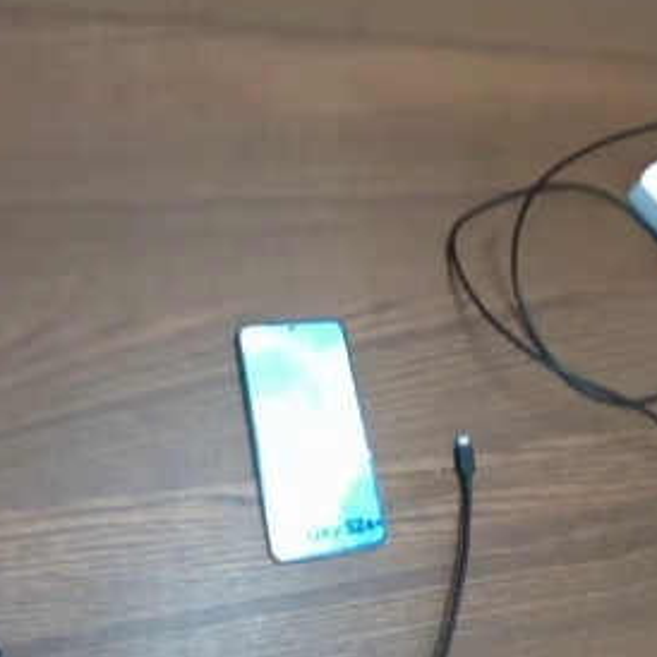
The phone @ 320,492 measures 0.074 meters across.
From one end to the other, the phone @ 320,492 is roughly 0.159 meters.
